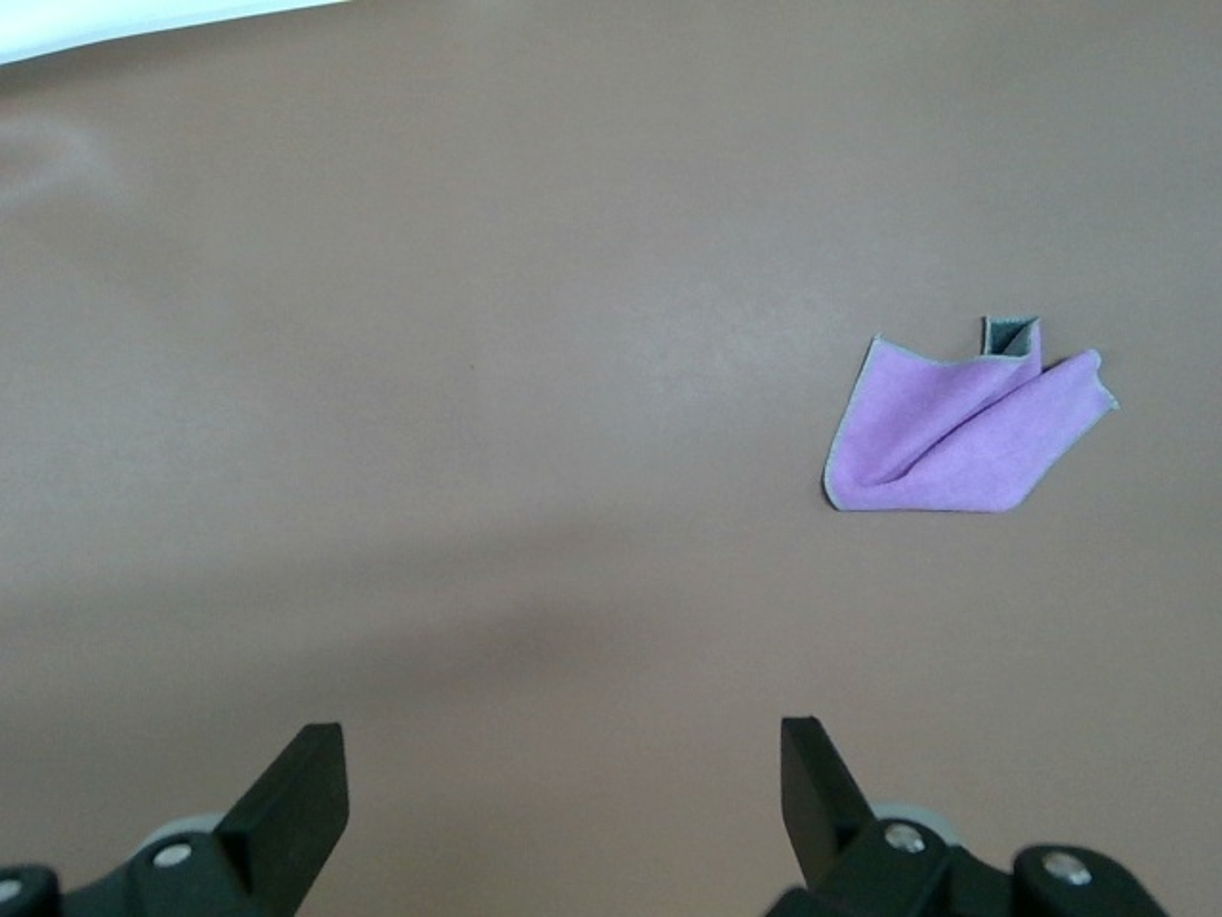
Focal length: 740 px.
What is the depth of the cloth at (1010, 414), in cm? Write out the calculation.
Real span: about 21.5 cm
Edge pixels: (846, 414), (1104, 414)
Apparent span = 1104 - 846 = 258 px
Distance = focal length * real span / apparent span = 740 * 21.5 / 258 = 61.7 cm
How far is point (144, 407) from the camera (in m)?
0.63
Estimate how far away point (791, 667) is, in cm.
62.7
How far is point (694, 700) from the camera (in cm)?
63.0
